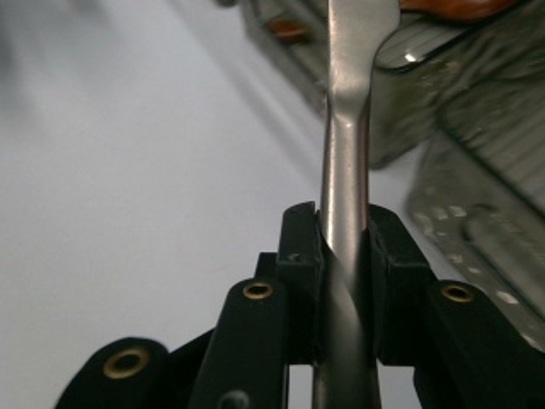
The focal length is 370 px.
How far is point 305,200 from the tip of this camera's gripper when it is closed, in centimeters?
9.3

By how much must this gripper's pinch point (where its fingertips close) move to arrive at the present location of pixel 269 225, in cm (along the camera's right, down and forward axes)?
(-1.8, 0.5, 8.9)

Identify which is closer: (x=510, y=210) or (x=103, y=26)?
(x=510, y=210)

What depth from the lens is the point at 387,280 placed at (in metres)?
0.071

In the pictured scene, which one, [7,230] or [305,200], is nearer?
[305,200]

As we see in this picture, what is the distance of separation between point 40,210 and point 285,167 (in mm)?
147

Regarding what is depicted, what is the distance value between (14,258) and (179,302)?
102 millimetres

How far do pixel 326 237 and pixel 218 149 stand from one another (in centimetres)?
15.1

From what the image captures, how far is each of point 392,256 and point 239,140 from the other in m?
0.169

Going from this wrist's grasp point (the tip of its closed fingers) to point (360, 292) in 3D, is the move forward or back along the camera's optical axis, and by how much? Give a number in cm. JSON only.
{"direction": "back", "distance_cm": 2.9}

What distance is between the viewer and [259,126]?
23.1cm

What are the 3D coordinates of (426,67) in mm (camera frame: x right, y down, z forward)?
(63, -56, 147)

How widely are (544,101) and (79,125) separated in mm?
295

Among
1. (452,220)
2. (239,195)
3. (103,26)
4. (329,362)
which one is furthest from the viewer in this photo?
(103,26)

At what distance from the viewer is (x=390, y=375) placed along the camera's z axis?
0.522ft

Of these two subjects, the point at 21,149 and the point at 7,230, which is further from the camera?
the point at 21,149

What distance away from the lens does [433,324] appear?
6.1cm

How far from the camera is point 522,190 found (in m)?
0.190

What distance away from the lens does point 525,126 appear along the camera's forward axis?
20.5cm

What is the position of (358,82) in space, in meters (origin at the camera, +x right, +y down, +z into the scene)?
(0.024, -0.034, 0.103)

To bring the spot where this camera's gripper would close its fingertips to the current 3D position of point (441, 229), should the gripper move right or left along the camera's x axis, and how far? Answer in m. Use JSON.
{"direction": "right", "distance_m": 0.063}

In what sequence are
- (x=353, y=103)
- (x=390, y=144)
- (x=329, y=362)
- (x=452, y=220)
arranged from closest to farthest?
(x=329, y=362), (x=353, y=103), (x=452, y=220), (x=390, y=144)

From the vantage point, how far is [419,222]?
0.186 meters

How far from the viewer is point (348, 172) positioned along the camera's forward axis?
0.306ft

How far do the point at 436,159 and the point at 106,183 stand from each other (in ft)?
0.611

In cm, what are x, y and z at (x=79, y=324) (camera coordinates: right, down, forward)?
(-9.7, 6.1, 19.3)

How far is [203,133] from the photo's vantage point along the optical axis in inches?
9.26
